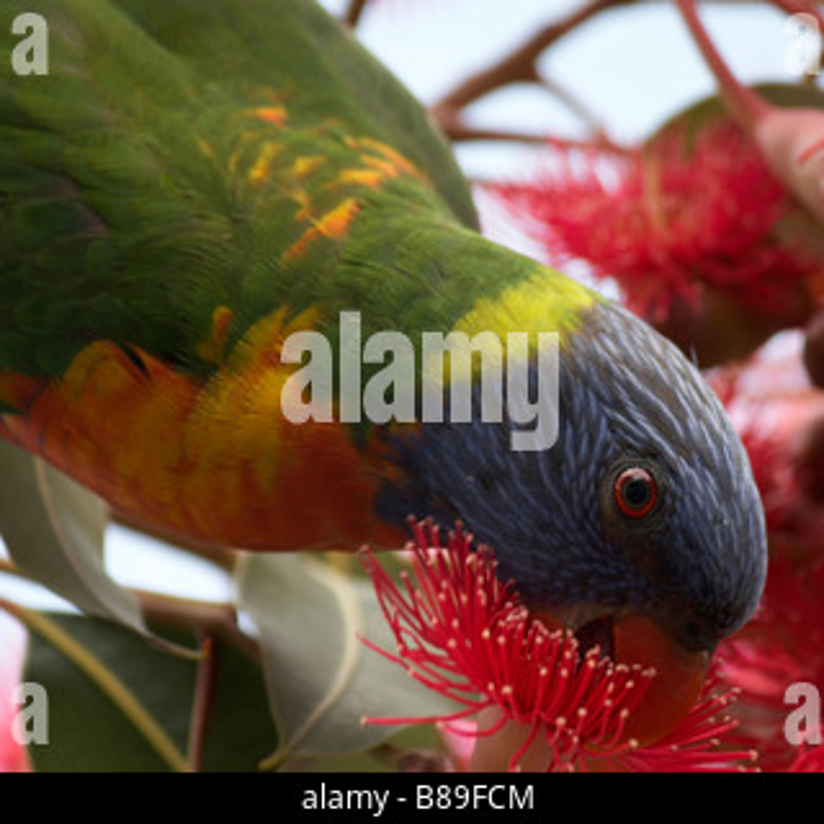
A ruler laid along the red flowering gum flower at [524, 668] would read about 5 centimeters.
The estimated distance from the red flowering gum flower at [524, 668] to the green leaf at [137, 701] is 8 centimeters.
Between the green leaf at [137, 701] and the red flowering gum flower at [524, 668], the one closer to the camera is the red flowering gum flower.
